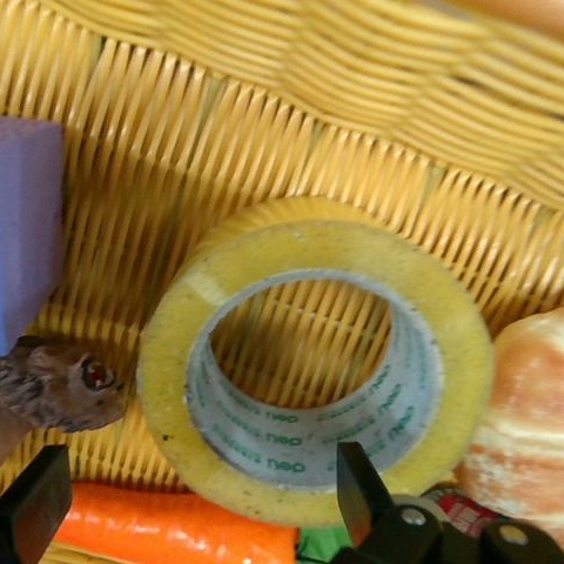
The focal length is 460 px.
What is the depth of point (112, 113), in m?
0.167
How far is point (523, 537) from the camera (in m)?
0.093
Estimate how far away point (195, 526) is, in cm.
19.3
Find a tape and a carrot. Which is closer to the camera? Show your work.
Tape: at (261, 458), depth ≈ 17.0 cm
Carrot: at (141, 528), depth ≈ 19.6 cm
Depths: 17.0 < 19.6
Closer: tape
